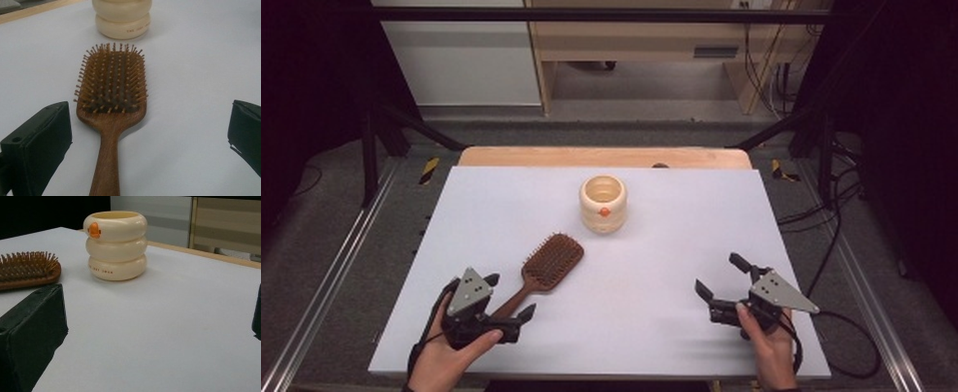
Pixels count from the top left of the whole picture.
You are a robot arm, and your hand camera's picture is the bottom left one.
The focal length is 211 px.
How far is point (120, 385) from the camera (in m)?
0.177
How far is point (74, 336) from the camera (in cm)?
23.2
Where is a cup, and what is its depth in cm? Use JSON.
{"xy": [115, 246], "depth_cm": 32.1}
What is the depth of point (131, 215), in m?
0.364
